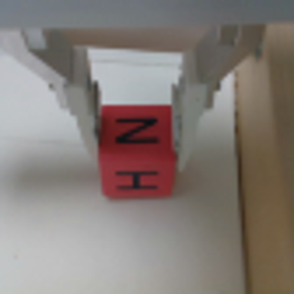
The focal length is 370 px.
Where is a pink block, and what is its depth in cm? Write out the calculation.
Location: (138, 155)
Opposite edges: (99, 152), (173, 152)
Span in the image = 173 - 99 = 74 px
Physical span ≈ 3.8 cm
Depth = focal length * physical span / span in the image = 370 * 3.8 / 74 = 19.0 cm
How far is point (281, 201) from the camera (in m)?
0.13
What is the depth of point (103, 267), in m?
0.18
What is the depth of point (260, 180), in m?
0.16
